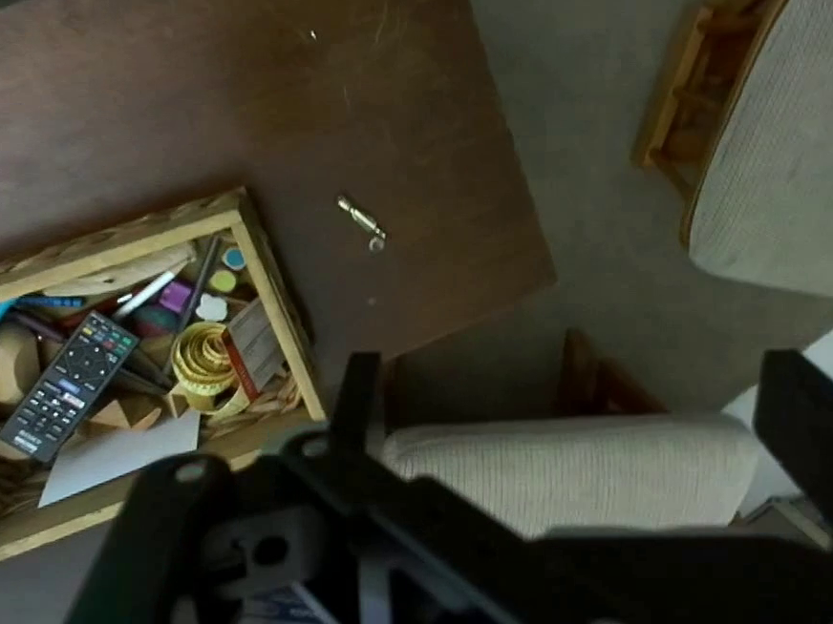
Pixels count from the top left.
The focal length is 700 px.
camera-to-white card distance: 59.5 cm
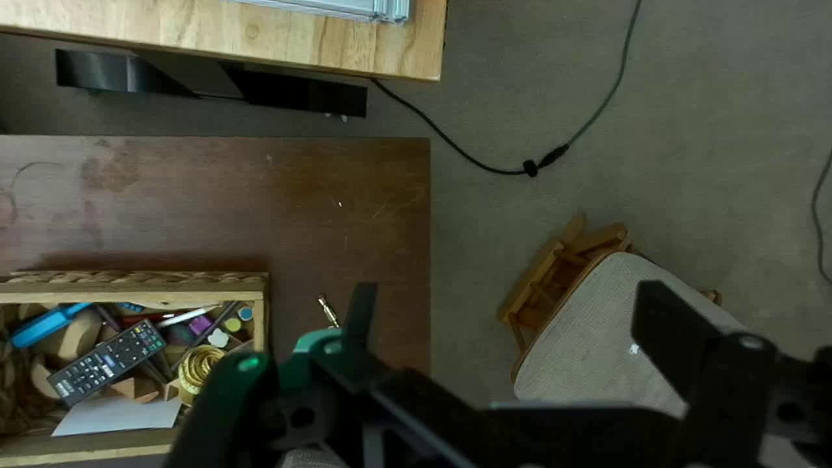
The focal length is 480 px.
camera-to-light wood workbench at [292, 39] distance: 45.0 cm
